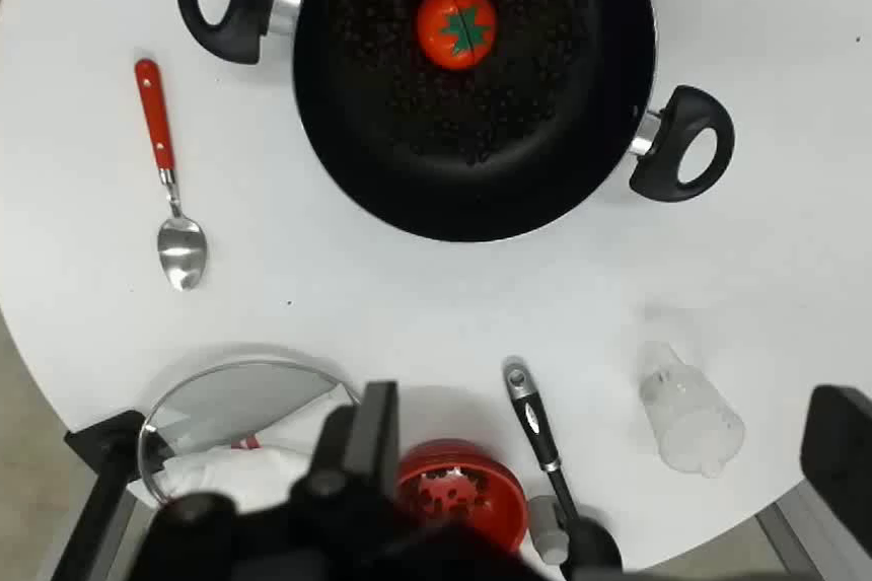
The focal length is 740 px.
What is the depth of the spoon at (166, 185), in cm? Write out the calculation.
Physical size ~ 19.3 cm
Edges: (136, 62), (192, 288)
Apparent size = sqrt((192 - 136)**2 + (288 - 62)**2) = 233 px
Depth = focal length * physical size / apparent size = 740 * 19.3 / 233 = 61.3 cm
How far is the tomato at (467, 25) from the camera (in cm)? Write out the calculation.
Physical size ~ 5.7 cm
Edges: (417, 25), (496, 25)
Apparent size = 496 - 417 = 79 px
Depth = focal length * physical size / apparent size = 740 * 5.7 / 79 = 53.4 cm
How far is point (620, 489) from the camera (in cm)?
81.1
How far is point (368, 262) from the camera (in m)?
0.666
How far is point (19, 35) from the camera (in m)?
0.561
